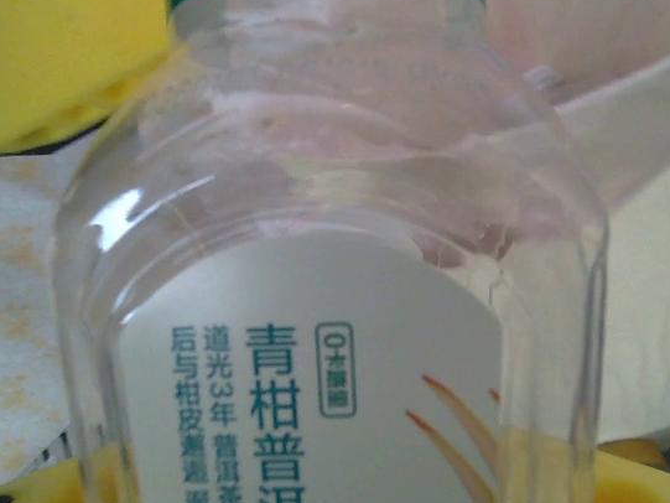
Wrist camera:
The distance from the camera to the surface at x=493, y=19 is 33.9 cm.
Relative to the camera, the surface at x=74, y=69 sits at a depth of 10.2 cm.
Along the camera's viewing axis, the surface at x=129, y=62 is 10.1 cm out.
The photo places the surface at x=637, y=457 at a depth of 28.0 cm.
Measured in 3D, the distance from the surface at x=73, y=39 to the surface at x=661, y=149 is 14.2 cm.
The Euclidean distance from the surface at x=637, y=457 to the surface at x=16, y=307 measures 63.7 cm.
